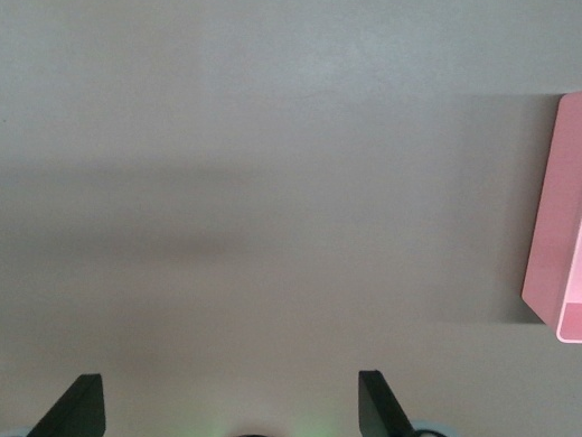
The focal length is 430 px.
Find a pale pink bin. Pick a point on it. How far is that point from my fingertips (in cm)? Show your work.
Where the fingertips would meet: at (233, 378), depth ≈ 16.4 cm
Pale pink bin: at (571, 241), depth ≈ 53.5 cm
Ahead = object depth - fingertip depth = 53.5 - 16.4 = 37.1 cm
Right of the fingertips ≈ 39.6 cm
Down from the fingertips ≈ -3.3 cm
Total distance = √(ahead² + right² + down²) = √(37.1² + 39.6² + (-3.3)²) = 54.4 cm
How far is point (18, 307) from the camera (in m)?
0.670
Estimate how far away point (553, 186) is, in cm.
57.9
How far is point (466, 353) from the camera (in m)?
0.673
